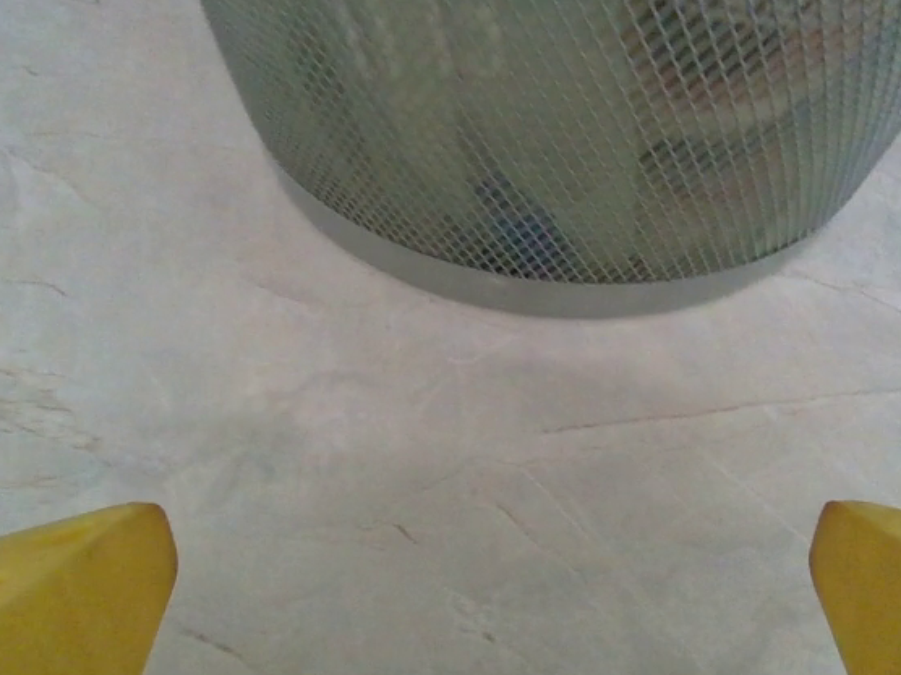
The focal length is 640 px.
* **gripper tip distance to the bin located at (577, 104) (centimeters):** 7
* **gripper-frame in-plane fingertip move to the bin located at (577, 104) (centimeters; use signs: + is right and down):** 2, -5
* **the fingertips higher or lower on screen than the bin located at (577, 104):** lower
